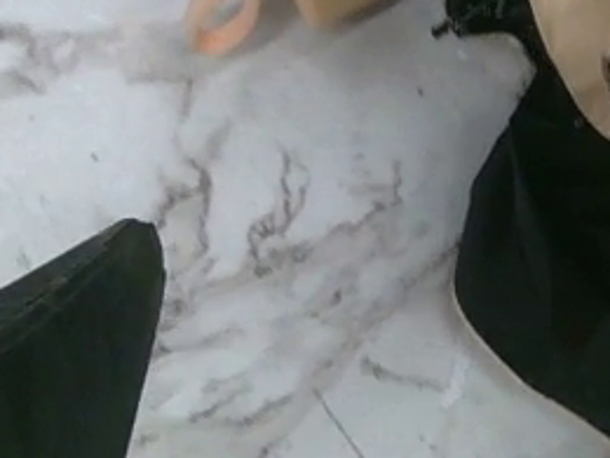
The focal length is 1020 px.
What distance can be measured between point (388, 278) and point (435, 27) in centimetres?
7.5

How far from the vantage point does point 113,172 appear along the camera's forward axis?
0.302m

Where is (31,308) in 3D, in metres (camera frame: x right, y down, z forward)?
(-0.028, 0.008, 0.112)

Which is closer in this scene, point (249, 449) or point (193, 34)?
point (193, 34)

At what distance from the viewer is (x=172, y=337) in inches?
12.06

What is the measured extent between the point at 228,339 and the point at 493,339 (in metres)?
0.077

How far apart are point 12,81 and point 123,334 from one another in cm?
18.1

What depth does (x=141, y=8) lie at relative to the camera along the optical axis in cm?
29.8

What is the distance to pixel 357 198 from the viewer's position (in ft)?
0.988

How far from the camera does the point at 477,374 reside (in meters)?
0.305

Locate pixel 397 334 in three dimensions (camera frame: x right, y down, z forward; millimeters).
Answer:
(28, 31, 304)

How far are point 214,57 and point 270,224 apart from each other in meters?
0.051

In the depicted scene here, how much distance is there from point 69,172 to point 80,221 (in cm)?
1.4

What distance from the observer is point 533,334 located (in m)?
0.282

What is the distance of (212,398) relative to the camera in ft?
1.009

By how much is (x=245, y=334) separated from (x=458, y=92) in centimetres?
9.4

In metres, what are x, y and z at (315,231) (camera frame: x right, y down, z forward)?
(0.004, 0.000, 0.302)

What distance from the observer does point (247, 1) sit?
0.900 feet

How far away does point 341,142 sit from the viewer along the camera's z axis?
0.300 m
